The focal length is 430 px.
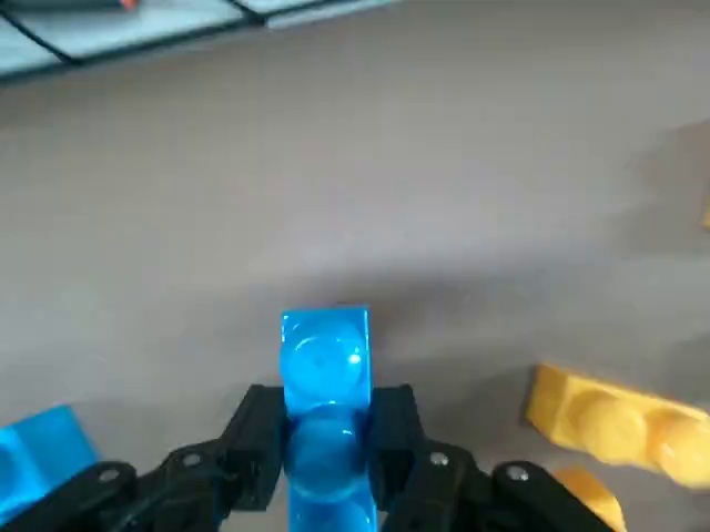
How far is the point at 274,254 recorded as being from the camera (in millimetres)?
239

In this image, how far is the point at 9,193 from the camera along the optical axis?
0.823 feet

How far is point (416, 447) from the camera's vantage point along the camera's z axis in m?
0.108

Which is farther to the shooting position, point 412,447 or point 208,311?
point 208,311

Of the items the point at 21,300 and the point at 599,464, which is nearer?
the point at 599,464

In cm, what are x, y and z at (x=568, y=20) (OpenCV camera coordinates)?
(11.6, -13.8, 23.4)

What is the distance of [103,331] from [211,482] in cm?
18.8

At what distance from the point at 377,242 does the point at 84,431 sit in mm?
198

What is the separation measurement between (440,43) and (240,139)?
0.125m

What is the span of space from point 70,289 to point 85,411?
7.1cm

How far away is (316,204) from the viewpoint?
239mm

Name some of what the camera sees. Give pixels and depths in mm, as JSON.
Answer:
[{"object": "blue block", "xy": [326, 382], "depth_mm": 123}]

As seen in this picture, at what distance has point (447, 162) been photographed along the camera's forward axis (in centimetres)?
23.5

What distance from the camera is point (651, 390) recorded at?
22.3 centimetres

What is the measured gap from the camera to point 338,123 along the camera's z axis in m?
0.240

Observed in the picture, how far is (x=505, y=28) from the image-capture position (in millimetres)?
237

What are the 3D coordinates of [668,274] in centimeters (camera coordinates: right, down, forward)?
(16.4, 0.2, 22.5)
